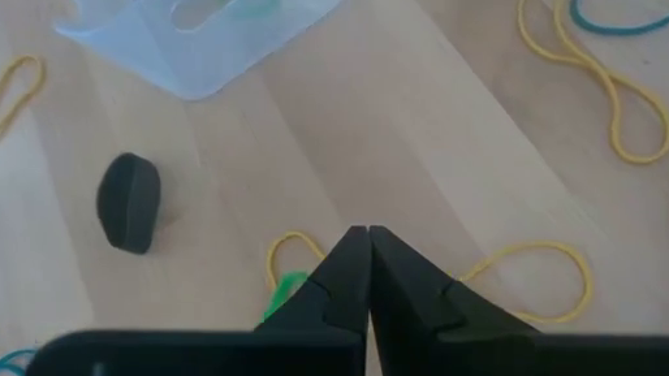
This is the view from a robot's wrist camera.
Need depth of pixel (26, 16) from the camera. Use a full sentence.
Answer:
Pixel (26, 16) has a depth from the camera of 0.288 metres.
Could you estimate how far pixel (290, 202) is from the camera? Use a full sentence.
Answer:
The picture puts pixel (290, 202) at a depth of 0.210 metres.
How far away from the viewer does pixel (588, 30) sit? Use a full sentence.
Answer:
Measured from the camera, pixel (588, 30) is 0.197 metres away.
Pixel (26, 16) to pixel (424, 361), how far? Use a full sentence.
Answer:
The segment joining pixel (26, 16) and pixel (424, 361) has a length of 0.353 metres.
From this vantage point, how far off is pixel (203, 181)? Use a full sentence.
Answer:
The estimated depth of pixel (203, 181) from the camera is 0.224 metres.
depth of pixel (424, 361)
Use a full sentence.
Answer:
The estimated depth of pixel (424, 361) from the camera is 0.065 metres.
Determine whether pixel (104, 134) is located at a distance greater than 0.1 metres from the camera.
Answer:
yes
